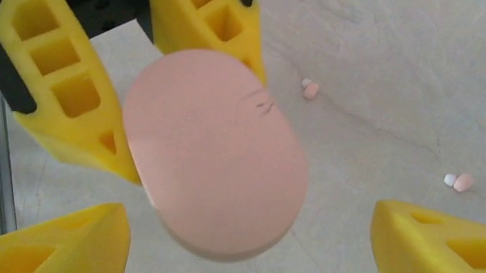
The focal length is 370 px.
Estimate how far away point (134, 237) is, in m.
0.365
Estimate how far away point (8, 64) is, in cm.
9.4
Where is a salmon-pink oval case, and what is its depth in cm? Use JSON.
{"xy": [216, 151], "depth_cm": 9.0}
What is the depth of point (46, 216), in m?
0.379
